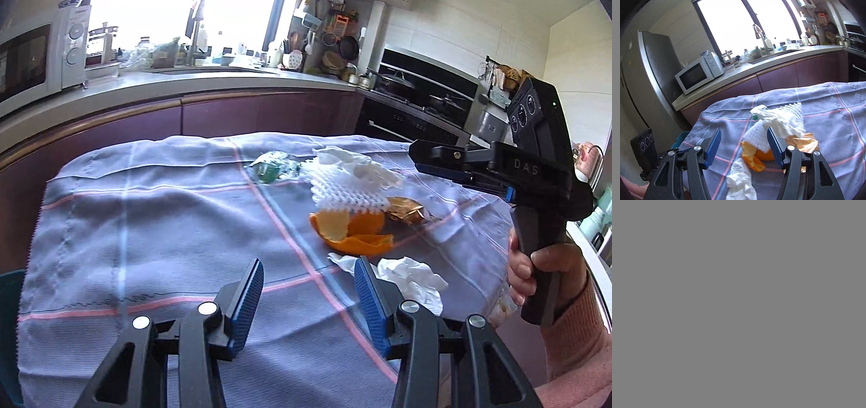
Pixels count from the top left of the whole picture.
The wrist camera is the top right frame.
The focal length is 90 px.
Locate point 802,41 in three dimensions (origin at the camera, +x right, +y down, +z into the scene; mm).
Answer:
(970, -1085, 1052)

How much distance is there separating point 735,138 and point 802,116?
0.207 meters

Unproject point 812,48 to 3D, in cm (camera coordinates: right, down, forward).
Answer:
(76.3, -64.7, 68.9)

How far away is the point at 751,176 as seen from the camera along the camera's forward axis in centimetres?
15.6

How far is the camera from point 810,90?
28.5cm

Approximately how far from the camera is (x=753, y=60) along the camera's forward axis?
3.321 ft

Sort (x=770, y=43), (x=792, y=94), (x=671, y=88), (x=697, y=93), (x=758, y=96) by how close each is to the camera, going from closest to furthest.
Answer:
(x=792, y=94), (x=758, y=96), (x=697, y=93), (x=671, y=88), (x=770, y=43)

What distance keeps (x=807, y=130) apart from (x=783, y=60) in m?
0.606

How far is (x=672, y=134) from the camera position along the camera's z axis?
72.0 centimetres

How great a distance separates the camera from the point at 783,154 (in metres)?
0.071

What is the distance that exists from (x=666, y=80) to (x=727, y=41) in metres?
0.923

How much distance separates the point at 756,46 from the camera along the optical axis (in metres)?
0.939

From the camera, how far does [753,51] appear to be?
0.979 meters

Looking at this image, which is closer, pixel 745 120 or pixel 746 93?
pixel 745 120

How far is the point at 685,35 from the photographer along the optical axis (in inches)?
32.15

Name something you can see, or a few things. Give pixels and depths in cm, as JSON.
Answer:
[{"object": "teal bin", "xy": [680, 138], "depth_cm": 51.4}]

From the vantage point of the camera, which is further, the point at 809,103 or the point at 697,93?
the point at 697,93

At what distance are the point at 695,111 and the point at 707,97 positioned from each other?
0.181 m
